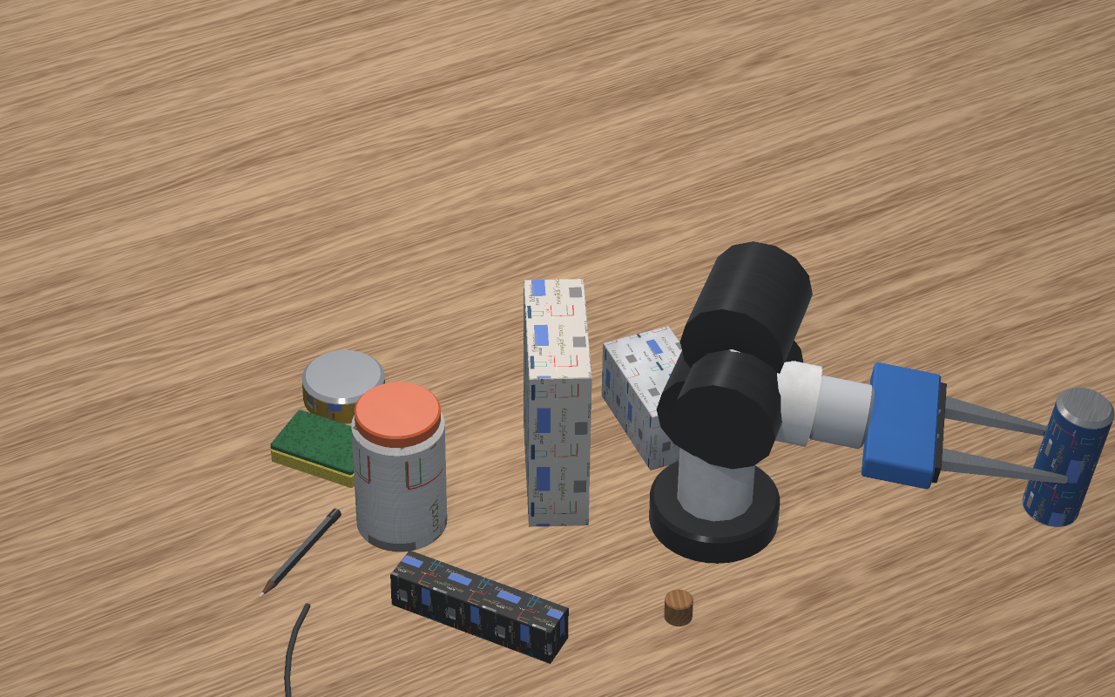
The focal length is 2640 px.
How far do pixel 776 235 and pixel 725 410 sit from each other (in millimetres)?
626

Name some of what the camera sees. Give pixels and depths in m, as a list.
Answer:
- cylinder [679,607]: 2.482 m
- can [1069,456]: 2.378 m

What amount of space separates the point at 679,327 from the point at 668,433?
1.218 ft

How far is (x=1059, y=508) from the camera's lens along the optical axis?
2.420 m

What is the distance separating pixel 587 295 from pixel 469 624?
0.522 m

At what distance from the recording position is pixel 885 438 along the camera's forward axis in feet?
7.822

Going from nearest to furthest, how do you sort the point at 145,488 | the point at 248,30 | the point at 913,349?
1. the point at 145,488
2. the point at 913,349
3. the point at 248,30

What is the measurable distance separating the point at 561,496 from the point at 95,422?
0.502m

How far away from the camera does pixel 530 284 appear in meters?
2.585

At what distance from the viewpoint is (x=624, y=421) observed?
2702mm

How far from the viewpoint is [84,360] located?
2.788 metres

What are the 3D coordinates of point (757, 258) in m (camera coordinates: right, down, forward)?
(0.183, -0.083, 2.426)

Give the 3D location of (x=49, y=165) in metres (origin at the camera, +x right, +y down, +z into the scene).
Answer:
(-0.587, -0.211, 3.053)

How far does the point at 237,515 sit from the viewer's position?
260.9 centimetres

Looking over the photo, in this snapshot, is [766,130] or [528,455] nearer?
[528,455]

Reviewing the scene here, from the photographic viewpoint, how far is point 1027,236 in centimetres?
296.7

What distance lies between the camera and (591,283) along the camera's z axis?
2895 mm

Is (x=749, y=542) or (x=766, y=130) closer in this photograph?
(x=749, y=542)
